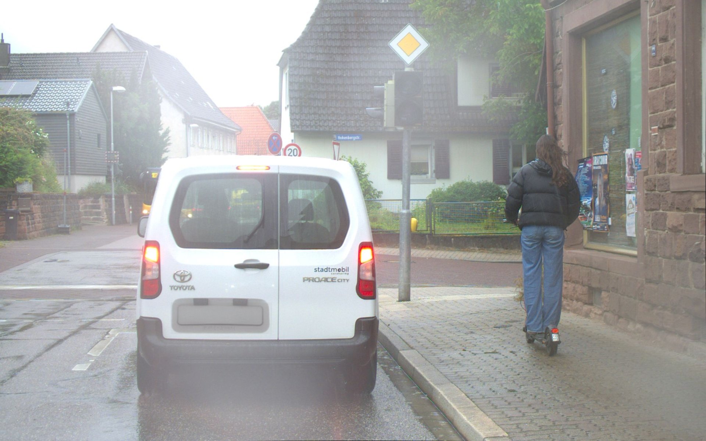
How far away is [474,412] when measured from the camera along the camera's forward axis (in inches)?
327

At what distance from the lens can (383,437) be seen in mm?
8644

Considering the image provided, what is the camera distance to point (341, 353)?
882 cm

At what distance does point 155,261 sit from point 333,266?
1.50m

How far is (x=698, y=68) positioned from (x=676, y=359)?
238 cm

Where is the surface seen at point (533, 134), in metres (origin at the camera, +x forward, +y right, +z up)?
(38.97, 5.65, 2.50)

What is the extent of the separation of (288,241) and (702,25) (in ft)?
13.4

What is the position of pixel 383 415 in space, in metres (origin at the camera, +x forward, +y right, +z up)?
(8.82, 0.23, -1.39)

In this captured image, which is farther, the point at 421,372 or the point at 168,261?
the point at 421,372

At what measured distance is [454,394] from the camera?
29.0 ft

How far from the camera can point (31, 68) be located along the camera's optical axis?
71856mm

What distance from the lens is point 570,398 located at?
28.6 feet

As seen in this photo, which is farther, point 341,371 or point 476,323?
point 476,323

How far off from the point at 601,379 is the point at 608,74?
5.23m

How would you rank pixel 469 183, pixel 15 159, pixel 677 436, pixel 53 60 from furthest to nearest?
pixel 53 60 > pixel 15 159 > pixel 469 183 > pixel 677 436

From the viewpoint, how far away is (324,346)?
882cm

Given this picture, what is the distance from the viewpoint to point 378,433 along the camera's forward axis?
8421 mm

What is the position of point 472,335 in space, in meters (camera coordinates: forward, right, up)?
(12.62, 1.22, -1.19)

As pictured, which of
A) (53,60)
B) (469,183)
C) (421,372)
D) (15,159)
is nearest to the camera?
(421,372)

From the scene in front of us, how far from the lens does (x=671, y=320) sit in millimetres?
10877

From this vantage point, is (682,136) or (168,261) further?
(682,136)

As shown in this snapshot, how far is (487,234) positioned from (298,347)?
22.7 metres

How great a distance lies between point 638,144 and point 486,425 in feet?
18.1
